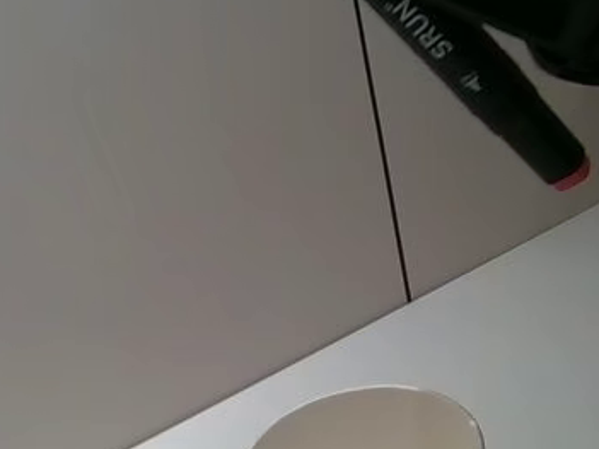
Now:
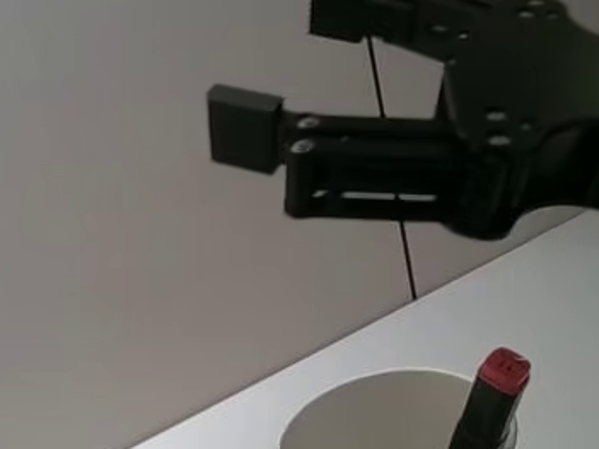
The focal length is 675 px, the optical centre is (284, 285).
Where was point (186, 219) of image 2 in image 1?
[181, 221]
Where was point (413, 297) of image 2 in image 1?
[408, 300]
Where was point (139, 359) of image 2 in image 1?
[134, 361]
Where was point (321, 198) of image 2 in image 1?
moved
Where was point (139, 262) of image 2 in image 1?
[134, 264]
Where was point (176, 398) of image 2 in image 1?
[172, 400]
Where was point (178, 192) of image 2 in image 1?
[173, 194]
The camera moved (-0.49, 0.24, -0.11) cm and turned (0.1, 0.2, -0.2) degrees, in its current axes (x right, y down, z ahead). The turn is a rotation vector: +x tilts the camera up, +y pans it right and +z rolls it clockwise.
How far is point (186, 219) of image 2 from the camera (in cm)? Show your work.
Same point in image 1: (181, 221)
Lens distortion: small
Without the rotation = (181, 221) rotated by (-0.1, -0.2, 0.2) degrees = (179, 222)
Parallax in x = 179 - 186 = -7 px, too small to triangulate
Depth ~ 46.4 cm
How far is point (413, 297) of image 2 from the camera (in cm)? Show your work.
Same point in image 1: (408, 300)
Lens distortion: small
Without the rotation = (408, 300) rotated by (-0.1, -0.2, 0.2) degrees = (406, 302)
Parallax in x = 406 - 413 = -7 px, too small to triangulate
Depth ~ 58.9 cm
